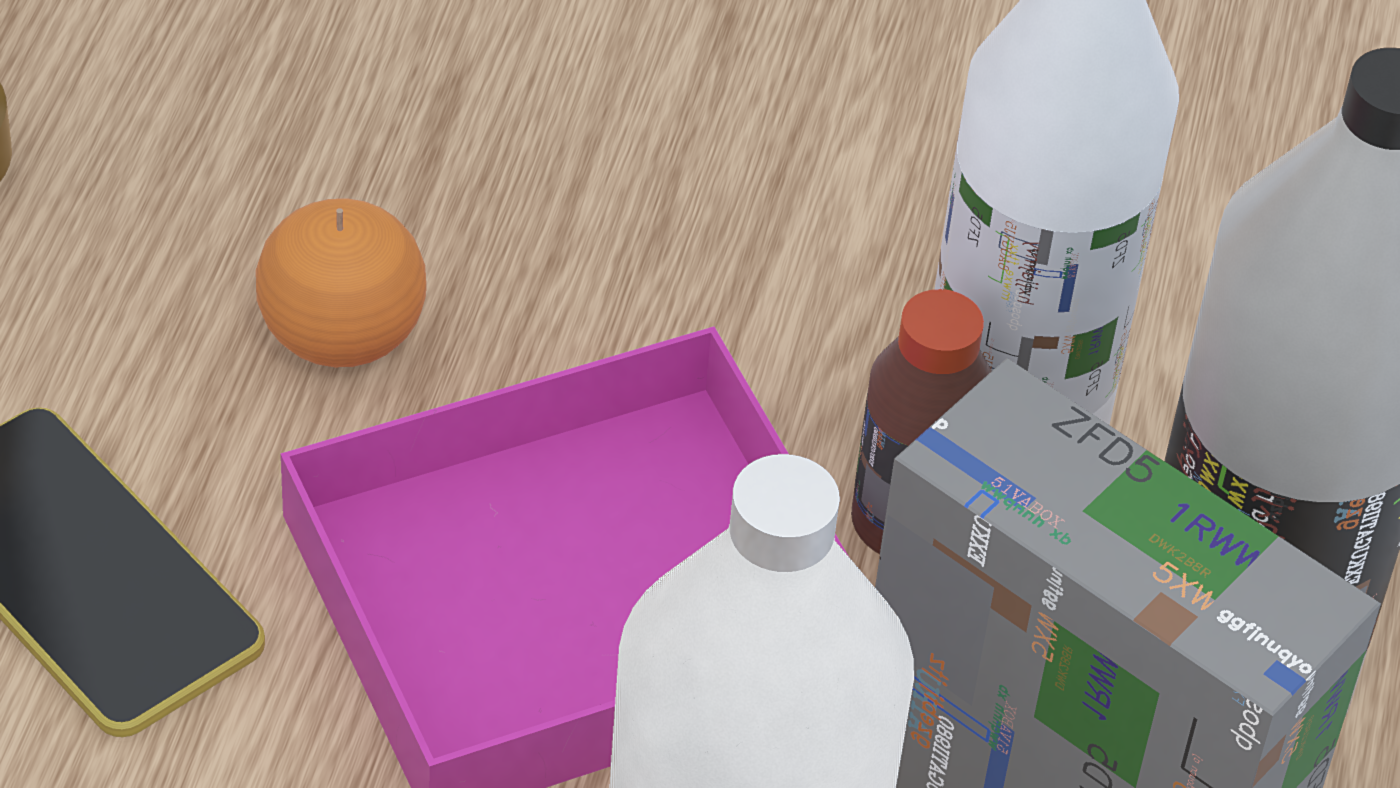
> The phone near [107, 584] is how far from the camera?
1.42 meters.
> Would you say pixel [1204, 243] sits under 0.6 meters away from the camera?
No.
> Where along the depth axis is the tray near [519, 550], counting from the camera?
1.45 meters.
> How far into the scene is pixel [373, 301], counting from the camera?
1.46 meters.
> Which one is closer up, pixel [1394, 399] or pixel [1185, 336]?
Pixel [1394, 399].
